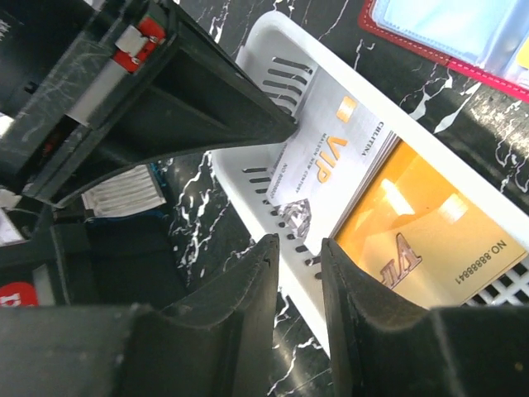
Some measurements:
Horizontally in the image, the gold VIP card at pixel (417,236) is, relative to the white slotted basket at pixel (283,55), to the right.
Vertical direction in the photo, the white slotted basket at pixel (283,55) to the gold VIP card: down.
